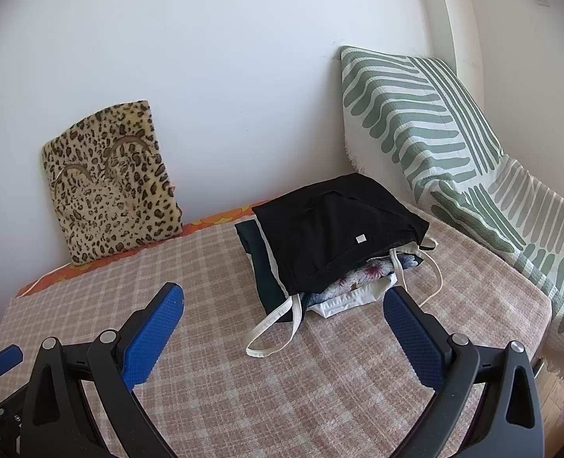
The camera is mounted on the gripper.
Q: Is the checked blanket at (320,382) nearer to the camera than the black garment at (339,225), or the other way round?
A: checked blanket
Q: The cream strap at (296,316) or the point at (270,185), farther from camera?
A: point at (270,185)
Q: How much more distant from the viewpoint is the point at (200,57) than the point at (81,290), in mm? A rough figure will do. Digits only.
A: 89
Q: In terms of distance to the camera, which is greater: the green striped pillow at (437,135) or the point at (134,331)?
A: green striped pillow at (437,135)
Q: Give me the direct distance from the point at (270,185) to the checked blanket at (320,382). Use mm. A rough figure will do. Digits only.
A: 595
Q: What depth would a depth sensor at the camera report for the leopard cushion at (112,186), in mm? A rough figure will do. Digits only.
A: 495
